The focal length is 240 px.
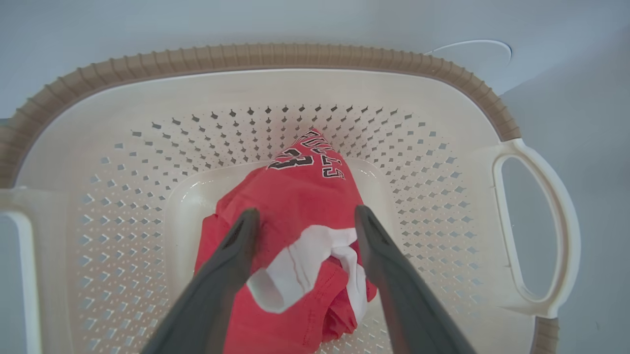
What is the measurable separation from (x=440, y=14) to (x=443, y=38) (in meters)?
0.033

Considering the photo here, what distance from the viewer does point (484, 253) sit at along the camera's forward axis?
0.151 meters

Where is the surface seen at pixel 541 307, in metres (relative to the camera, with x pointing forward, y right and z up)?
(0.120, 0.119, -0.062)

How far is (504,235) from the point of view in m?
0.141

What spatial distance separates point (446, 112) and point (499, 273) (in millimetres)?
106

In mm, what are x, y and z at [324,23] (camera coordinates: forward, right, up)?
(163, 6, 116)

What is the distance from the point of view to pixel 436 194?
0.179 m

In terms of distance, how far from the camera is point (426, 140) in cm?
17.5

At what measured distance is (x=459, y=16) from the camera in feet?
0.558

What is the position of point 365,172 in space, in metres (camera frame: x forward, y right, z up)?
(0.240, 0.050, 0.018)

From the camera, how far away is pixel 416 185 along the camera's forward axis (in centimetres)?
19.4

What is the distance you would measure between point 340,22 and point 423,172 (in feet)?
0.411

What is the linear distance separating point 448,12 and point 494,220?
0.149 meters

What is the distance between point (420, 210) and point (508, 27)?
0.556ft

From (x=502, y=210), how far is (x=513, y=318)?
64 millimetres

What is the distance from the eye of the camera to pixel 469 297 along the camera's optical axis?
0.158m

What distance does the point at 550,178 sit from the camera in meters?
0.113

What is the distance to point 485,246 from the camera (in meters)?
0.151
